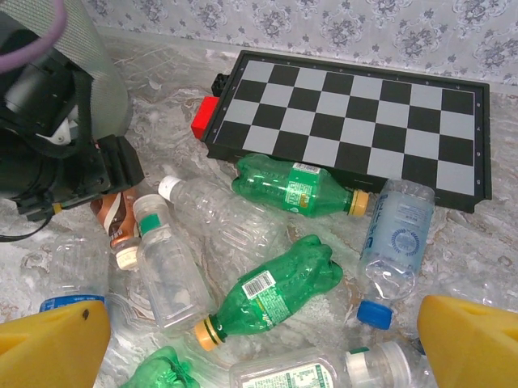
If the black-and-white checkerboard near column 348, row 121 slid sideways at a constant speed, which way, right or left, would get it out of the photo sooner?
right
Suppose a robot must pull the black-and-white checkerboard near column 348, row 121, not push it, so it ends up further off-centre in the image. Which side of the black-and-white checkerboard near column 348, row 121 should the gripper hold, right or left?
right
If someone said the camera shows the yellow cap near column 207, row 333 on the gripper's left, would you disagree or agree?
agree
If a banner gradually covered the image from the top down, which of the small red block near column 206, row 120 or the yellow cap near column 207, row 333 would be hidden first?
the small red block
